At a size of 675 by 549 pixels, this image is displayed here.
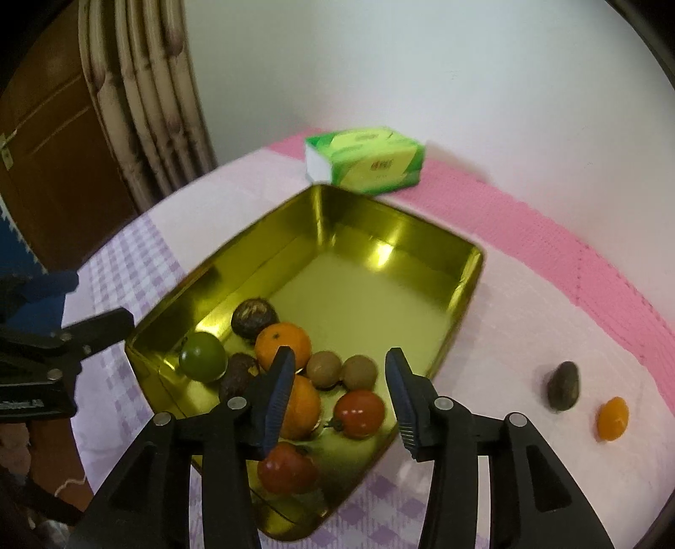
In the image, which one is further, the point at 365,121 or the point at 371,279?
the point at 365,121

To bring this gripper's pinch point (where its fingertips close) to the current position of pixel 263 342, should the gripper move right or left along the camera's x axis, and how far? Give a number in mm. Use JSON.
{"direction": "left", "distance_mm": 50}

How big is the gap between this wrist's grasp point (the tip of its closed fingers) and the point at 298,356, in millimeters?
41

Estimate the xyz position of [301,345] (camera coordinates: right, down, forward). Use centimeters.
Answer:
(-2.4, 3.8, 16.3)

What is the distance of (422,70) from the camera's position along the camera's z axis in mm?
281

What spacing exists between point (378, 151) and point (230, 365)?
0.27 metres

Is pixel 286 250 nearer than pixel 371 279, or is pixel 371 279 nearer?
pixel 371 279

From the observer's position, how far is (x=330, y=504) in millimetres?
118

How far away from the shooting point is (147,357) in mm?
159

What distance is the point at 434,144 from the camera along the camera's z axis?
0.36 m

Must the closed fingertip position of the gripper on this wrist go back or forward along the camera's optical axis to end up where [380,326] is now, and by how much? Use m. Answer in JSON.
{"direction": "forward", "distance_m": 0.068}

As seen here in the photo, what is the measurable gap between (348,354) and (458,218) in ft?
0.71

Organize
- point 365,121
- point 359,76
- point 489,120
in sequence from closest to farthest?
point 489,120
point 359,76
point 365,121

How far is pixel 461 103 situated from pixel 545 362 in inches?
14.06

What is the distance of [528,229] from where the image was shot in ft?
0.89

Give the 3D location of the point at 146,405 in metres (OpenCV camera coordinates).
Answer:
(-0.159, 0.099, 0.154)

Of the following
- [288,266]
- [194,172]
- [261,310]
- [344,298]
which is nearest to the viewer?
[261,310]

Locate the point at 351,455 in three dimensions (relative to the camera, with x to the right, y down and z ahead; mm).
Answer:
(8, 107, 139)

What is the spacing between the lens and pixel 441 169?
1.195 feet

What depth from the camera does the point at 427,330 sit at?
0.19 m

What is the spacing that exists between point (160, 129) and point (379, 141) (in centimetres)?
96.3

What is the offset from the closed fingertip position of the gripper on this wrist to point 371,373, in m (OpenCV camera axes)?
(0.020, 0.018, 0.027)

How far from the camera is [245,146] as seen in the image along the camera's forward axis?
0.75m

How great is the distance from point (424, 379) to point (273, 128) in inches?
28.71

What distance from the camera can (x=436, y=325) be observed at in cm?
19.5

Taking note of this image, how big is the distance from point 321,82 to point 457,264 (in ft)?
1.54

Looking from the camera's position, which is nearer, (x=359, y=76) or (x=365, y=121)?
(x=359, y=76)
